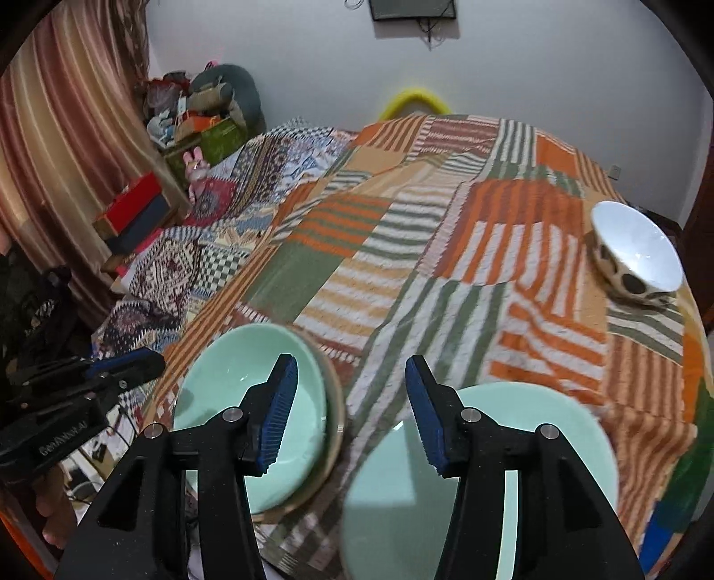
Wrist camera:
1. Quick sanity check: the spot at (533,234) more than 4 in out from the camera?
Yes
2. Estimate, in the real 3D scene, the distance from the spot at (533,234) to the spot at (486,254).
2.4 in
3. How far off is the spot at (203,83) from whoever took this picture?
43.4 in
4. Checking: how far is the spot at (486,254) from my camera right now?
10.0 in
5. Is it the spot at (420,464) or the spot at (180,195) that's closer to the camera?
The spot at (420,464)
